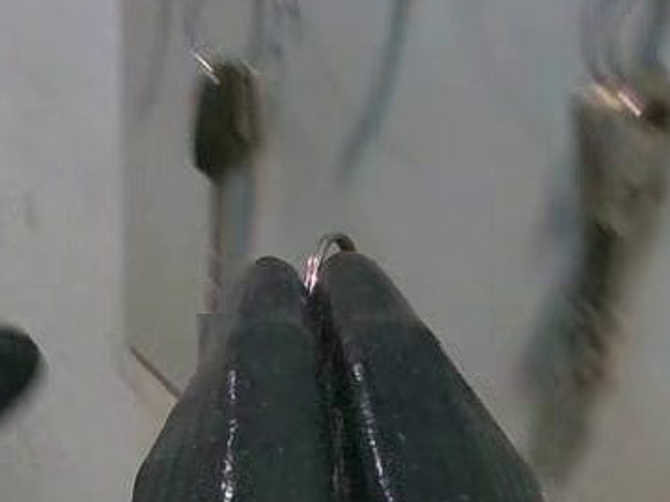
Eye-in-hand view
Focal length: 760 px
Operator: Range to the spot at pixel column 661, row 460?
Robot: 0.140m
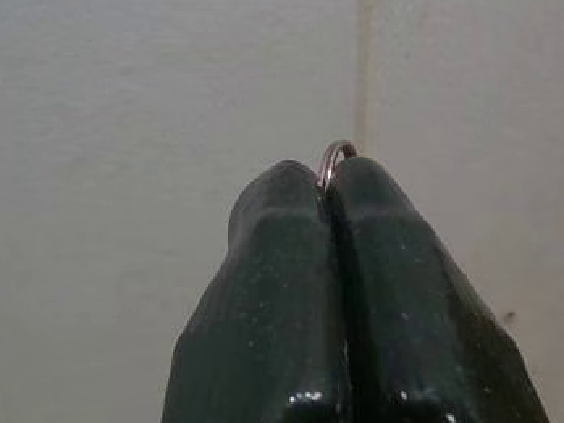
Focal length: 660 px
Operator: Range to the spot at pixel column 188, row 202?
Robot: 0.526m
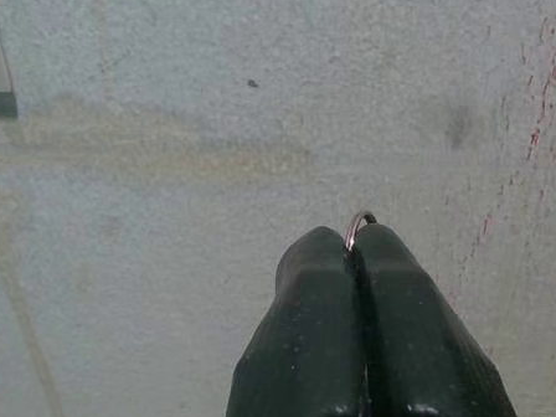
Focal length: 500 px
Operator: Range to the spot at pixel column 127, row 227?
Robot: 0.226m
